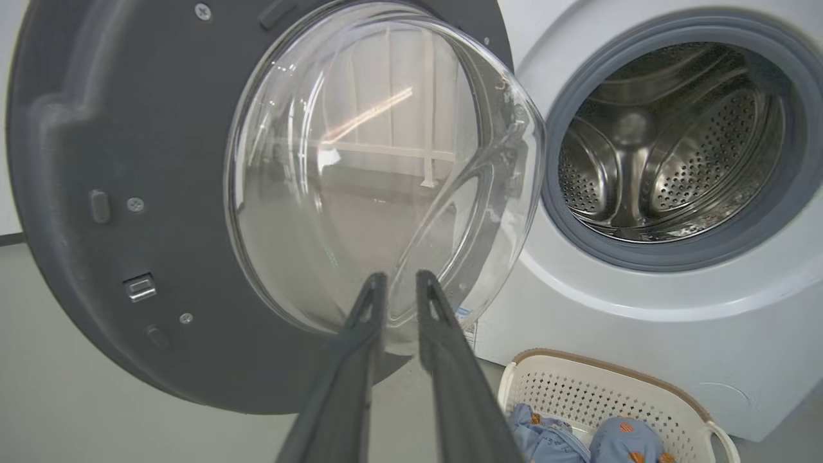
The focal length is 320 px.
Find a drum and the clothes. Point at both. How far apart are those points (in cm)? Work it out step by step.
Drum: pixel (661, 141), depth ≈ 63.8 cm
Clothes: pixel (616, 443), depth ≈ 44.4 cm
Gap in the image plane ≈ 53.3 cm
Depth gap = 63.8 - 44.4 = 19.4 cm
Distance = sqrt(gap in the image plane^2 + depth gap^2) = sqrt(53.3^2 + 19.4^2) = 56.7 cm
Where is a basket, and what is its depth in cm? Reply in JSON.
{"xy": [597, 386], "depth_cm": 52.2}
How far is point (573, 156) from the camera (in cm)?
73.1
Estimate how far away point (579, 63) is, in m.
0.388
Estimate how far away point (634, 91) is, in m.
0.618
